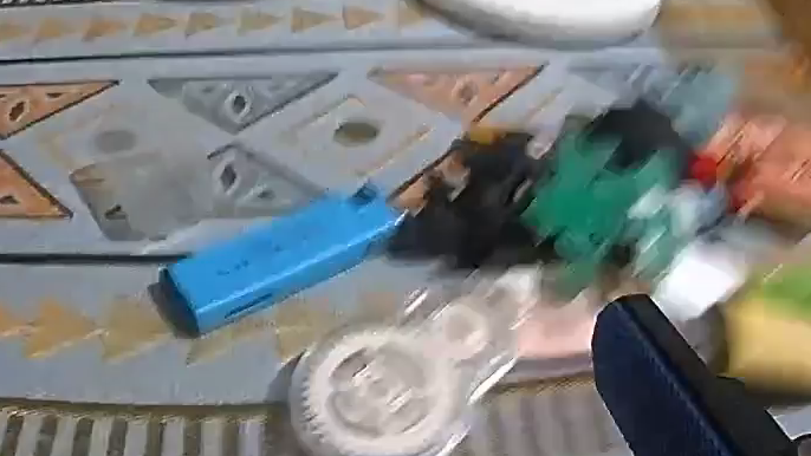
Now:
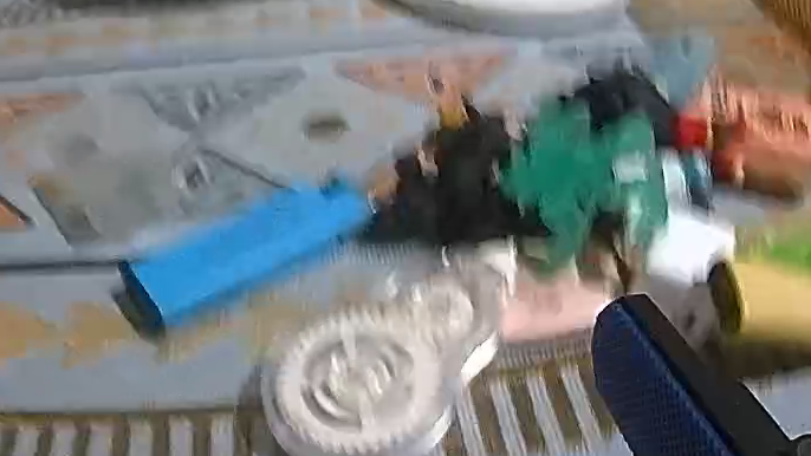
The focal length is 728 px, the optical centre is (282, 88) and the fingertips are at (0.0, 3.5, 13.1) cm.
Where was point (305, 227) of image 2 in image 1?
[333, 236]
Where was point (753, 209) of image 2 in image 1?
[760, 244]
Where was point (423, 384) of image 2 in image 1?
[440, 397]
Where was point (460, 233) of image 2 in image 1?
[481, 254]
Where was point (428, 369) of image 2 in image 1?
[445, 383]
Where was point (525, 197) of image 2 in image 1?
[544, 227]
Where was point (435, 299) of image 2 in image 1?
[454, 316]
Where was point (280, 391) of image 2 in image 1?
[305, 396]
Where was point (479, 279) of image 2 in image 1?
[496, 300]
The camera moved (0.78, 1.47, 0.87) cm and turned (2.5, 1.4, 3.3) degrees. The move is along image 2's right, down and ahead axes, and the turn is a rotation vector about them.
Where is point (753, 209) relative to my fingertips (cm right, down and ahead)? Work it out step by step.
Match in image 1: (760, 244)
Lens distortion: too large to triangulate
Depth ~ 22.3 cm
Right of the camera ~ 17.2 cm
Down from the camera ~ 4.4 cm
Offset = (right, down, depth) - fingertips = (17.2, 4.4, 22.3) - (0.0, 3.5, 13.1) = (17.2, 0.9, 9.2) cm
Would the fingertips close on that exact spot? no
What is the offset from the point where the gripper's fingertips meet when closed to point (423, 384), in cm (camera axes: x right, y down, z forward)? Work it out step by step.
Match in image 1: (440, 397)
Lens distortion: too large to triangulate
Depth ~ 16.2 cm
Right of the camera ~ 3.4 cm
Down from the camera ~ 7.1 cm
Offset = (right, down, depth) - fingertips = (3.4, 7.1, 16.2) - (0.0, 3.5, 13.1) = (3.4, 3.6, 3.1) cm
Would the fingertips close on that exact spot? no
